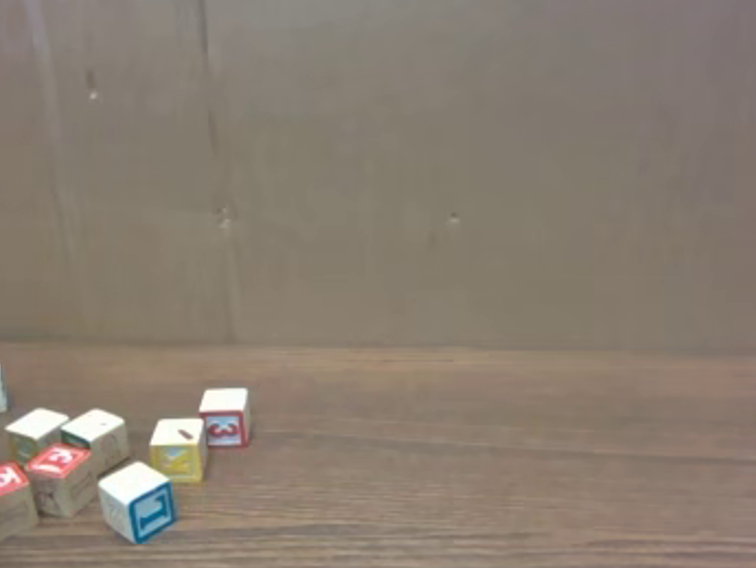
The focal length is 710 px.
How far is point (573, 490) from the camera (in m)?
0.43
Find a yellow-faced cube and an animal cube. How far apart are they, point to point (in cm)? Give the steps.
Yellow-faced cube: at (33, 433), depth: about 45.9 cm
Animal cube: at (134, 490), depth: about 39.6 cm
Difference across the image: about 8.5 cm
Depth difference = 45.9 - 39.6 = 6.3 cm
Distance = sqrt(difference across the image^2 + depth difference^2) = sqrt(8.5^2 + 6.3^2) = 10.6 cm
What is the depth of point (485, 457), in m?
0.47
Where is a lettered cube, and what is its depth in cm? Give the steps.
Pixel: (62, 468)
Edges: (54, 445), (74, 514)
Span in pixels = sqrt((74 - 54)^2 + (514 - 445)^2) = 72 px
Actual span: about 4.4 cm
Distance = focal length * actual span / span in pixels = 710 * 4.4 / 72 = 43.4 cm
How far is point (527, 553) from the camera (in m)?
0.38
